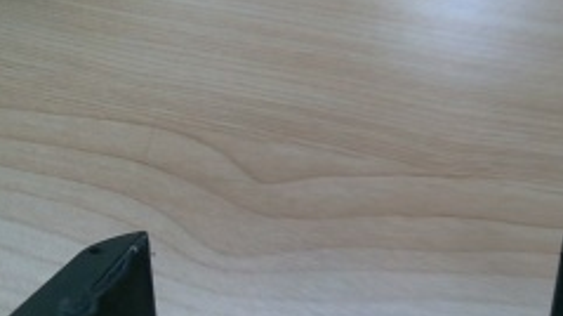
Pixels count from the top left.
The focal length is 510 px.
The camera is 12.4 cm above the table.
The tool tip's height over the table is 2.1 cm.
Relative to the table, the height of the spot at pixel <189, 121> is 0.0 cm.
